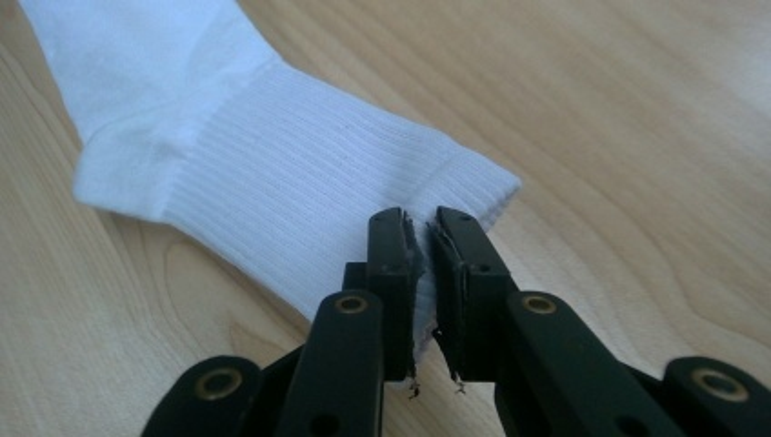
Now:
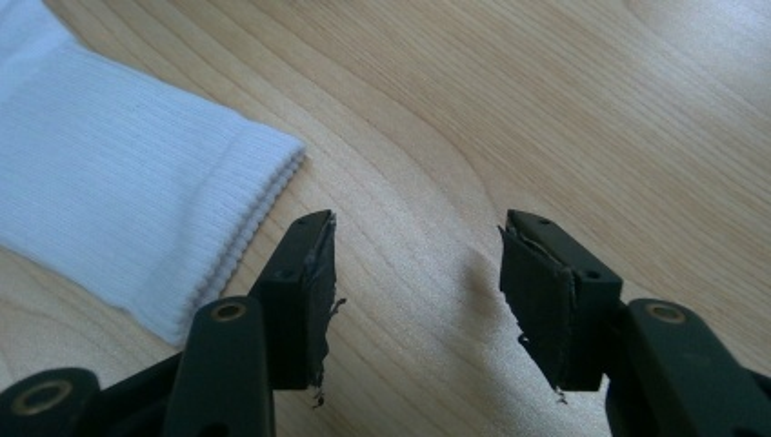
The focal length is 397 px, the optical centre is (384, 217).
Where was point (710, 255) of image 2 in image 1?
out of view
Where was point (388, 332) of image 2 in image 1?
hidden
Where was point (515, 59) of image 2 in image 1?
[696, 145]
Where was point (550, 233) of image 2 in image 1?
on the gripper
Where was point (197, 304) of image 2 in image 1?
hidden
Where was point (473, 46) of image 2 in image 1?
[654, 130]
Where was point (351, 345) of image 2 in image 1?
hidden
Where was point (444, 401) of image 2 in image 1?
out of view
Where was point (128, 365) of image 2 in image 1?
hidden
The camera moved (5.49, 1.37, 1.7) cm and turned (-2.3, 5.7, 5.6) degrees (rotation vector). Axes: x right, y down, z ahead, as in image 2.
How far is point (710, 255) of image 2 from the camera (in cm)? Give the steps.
Same point in image 1: out of view, so can't triangulate
Estimated depth ≈ 12.6 cm
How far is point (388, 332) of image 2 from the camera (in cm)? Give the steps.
Same point in image 1: hidden, so can't triangulate
Estimated depth ≈ 11.8 cm
